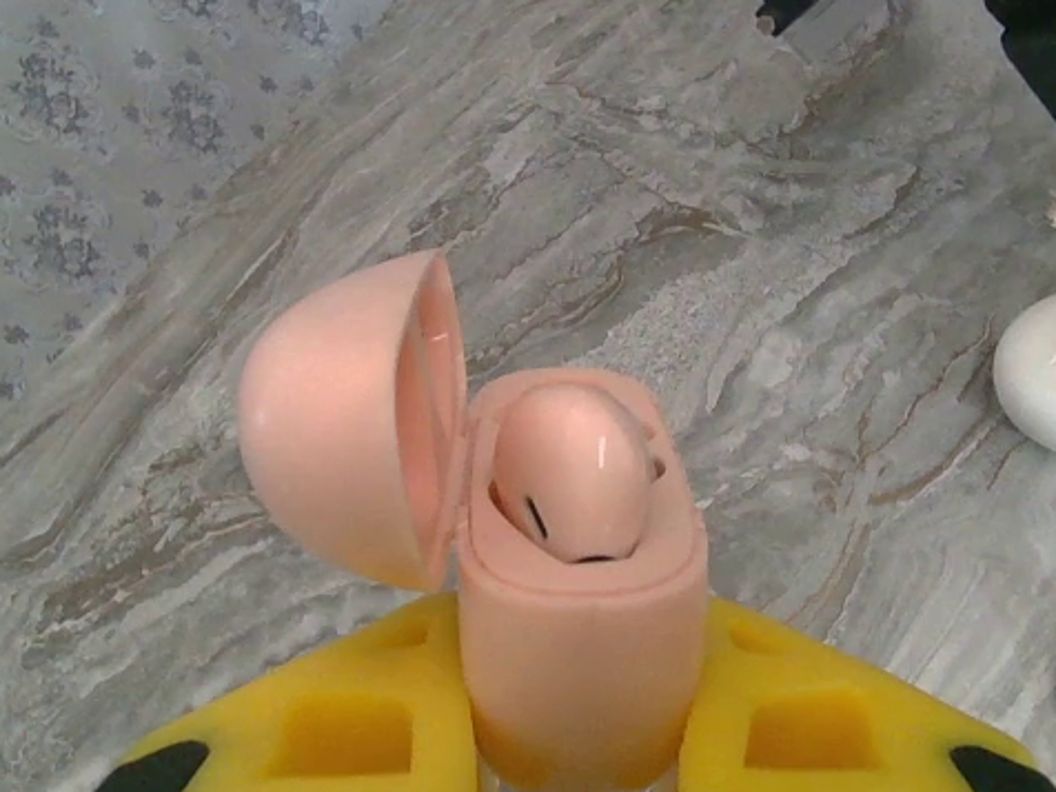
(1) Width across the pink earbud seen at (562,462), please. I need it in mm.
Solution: Roughly 13 mm.
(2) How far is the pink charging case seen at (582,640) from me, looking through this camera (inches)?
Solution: Roughly 2.4 in.
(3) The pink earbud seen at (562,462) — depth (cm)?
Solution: Roughly 6.7 cm.
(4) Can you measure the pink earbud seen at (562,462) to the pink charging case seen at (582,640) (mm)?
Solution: Roughly 13 mm.
